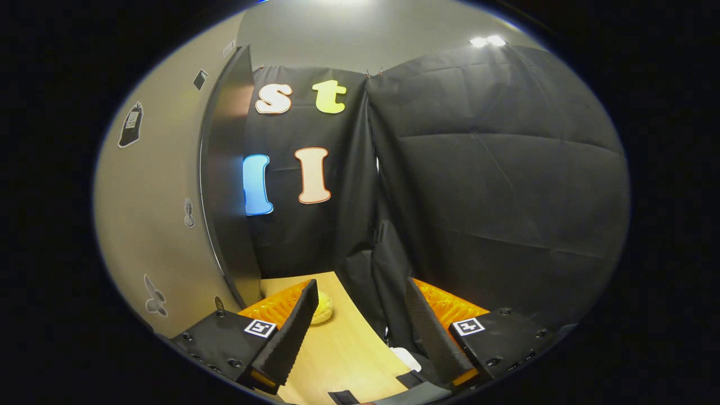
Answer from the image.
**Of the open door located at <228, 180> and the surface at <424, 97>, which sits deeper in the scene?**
the surface at <424, 97>

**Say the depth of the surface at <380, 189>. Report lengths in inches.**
37.7 inches

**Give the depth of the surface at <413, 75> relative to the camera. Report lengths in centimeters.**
62.5 centimeters

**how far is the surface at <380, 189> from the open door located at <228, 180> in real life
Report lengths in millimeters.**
745 millimeters

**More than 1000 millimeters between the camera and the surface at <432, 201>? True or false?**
false

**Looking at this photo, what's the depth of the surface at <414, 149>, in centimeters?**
68.0 centimeters

